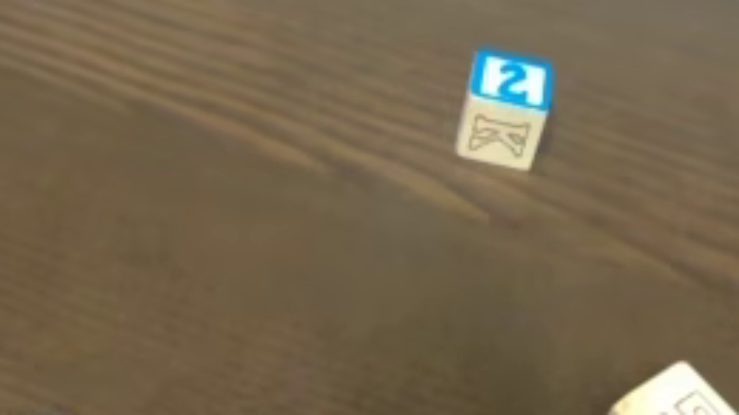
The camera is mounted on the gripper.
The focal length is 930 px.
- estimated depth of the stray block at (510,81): 33.6 centimeters
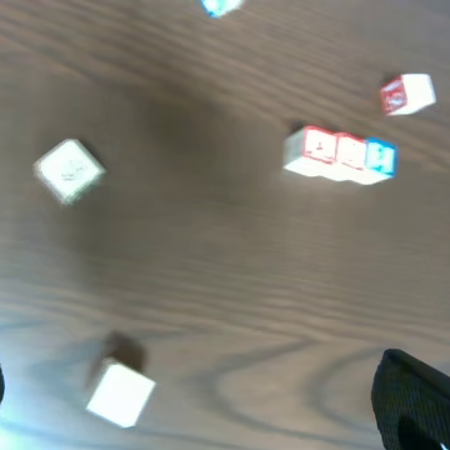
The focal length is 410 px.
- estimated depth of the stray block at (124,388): 25.8 centimeters
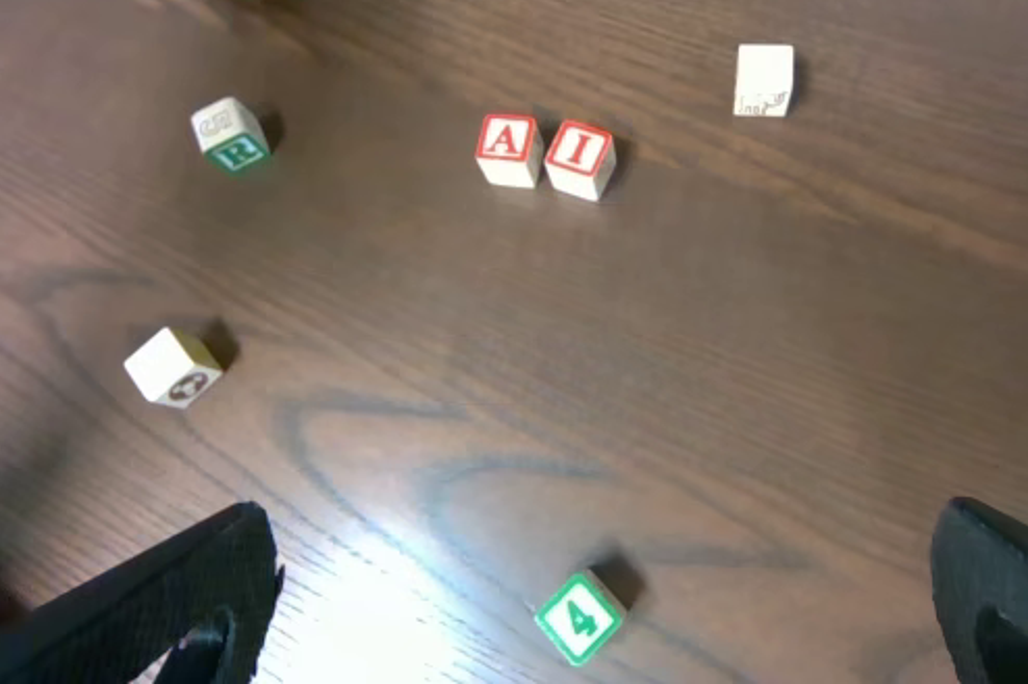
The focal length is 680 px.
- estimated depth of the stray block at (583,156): 37.3 centimeters
